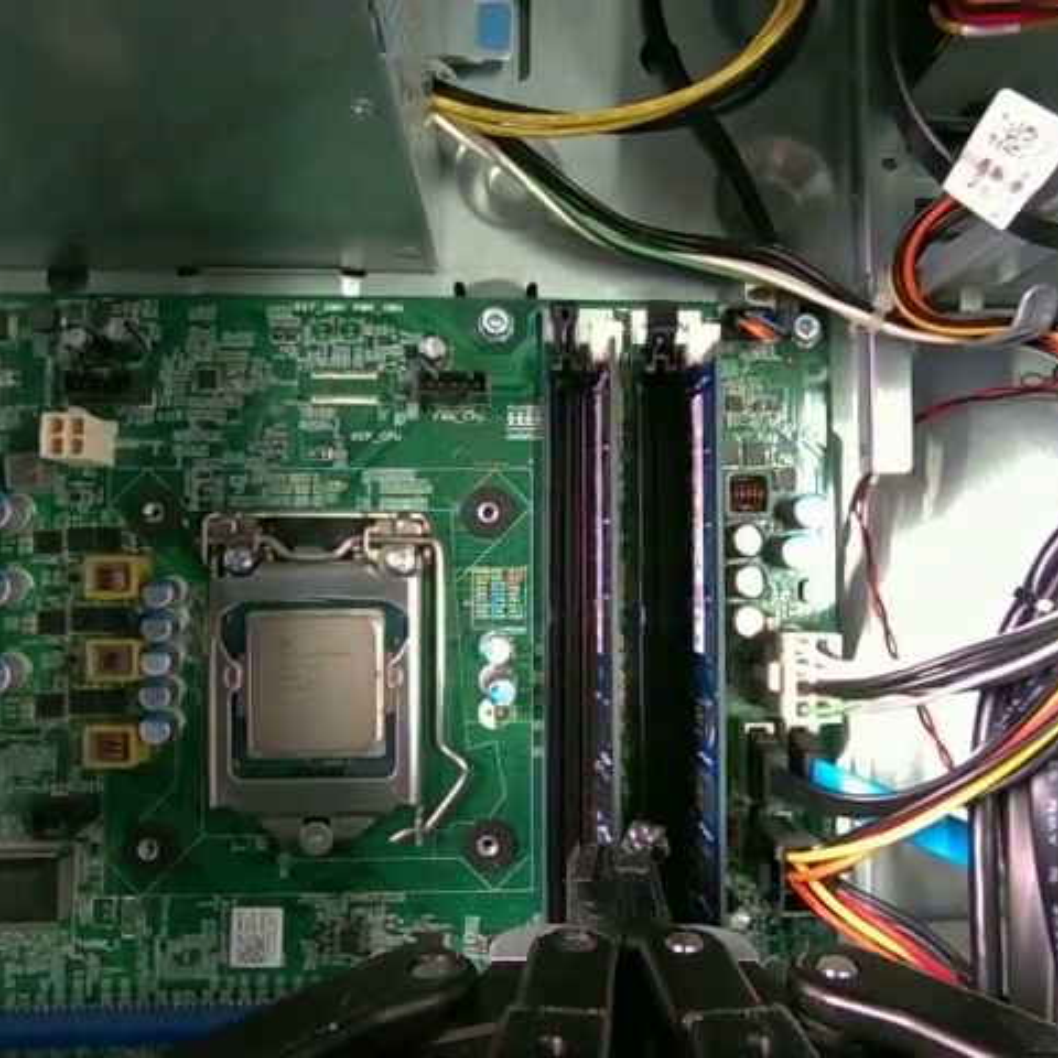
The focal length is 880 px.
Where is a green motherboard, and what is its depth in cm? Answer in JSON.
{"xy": [78, 441], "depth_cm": 18.8}
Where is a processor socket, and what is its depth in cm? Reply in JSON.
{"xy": [322, 673], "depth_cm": 19.2}
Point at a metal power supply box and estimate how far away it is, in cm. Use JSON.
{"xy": [124, 133], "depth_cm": 14.3}
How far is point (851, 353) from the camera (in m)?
0.214
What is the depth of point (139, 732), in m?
0.187
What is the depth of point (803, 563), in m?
0.197
